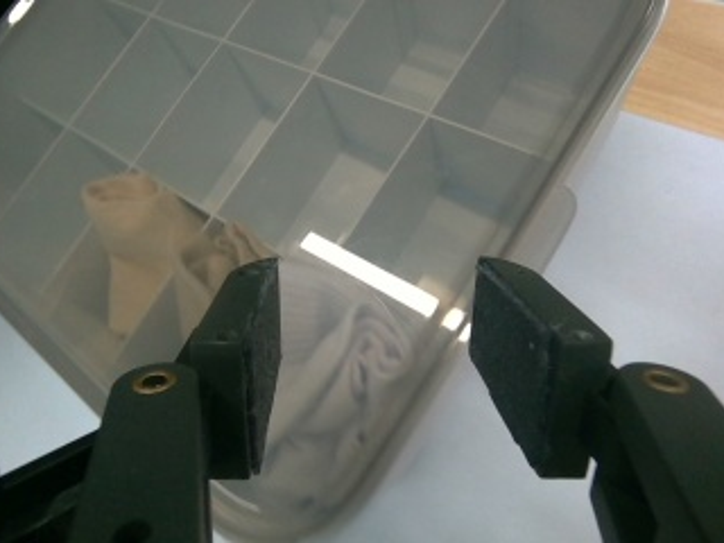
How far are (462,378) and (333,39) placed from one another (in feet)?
0.574

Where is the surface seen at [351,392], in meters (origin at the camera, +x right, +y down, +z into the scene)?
(-0.003, 0.037, 0.150)

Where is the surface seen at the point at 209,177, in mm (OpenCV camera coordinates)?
(-81, -50, 257)

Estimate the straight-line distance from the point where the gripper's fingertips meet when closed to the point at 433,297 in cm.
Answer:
11.3

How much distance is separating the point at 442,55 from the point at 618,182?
0.107 meters

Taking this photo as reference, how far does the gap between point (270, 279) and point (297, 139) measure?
149 millimetres

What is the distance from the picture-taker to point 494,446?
0.204 m

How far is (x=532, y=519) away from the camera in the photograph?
0.192 meters

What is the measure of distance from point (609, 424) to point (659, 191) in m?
0.185

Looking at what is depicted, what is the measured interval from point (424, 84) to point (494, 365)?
0.198 metres

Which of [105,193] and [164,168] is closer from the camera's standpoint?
[105,193]

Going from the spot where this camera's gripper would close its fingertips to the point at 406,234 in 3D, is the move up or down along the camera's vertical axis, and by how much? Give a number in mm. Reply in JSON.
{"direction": "up", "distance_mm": 26}

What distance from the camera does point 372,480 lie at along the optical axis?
0.143m

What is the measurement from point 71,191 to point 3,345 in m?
0.122

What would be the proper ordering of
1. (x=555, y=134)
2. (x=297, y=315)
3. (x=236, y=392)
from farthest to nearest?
(x=555, y=134) → (x=297, y=315) → (x=236, y=392)

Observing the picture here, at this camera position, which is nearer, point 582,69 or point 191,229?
point 191,229

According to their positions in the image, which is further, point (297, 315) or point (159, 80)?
point (159, 80)

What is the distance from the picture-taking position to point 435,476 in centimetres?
20.6

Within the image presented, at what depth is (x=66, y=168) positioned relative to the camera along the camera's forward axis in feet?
0.837

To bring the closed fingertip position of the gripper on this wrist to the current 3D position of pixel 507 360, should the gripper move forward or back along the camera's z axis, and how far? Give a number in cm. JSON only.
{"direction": "back", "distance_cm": 2.4}

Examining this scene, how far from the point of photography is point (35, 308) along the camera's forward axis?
0.694 ft

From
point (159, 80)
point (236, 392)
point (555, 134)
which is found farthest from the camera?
point (159, 80)

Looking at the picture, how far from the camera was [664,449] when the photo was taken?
0.190ft

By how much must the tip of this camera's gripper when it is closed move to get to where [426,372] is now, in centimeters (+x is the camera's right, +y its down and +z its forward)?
(1.5, 2.1, 3.1)

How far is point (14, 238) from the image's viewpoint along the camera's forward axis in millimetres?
244

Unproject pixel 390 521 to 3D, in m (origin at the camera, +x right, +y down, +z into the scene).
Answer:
(0.012, 0.104, 0.205)

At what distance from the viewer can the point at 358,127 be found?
245 mm
